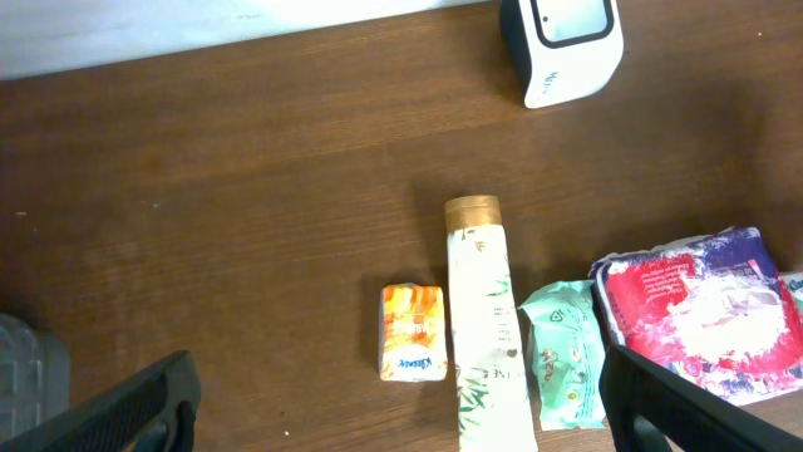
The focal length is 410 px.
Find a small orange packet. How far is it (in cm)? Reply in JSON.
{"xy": [414, 359], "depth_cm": 33.4}
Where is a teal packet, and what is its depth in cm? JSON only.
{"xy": [565, 355], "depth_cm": 31.4}
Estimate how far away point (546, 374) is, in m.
0.320
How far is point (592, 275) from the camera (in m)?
0.356
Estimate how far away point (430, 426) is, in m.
0.344
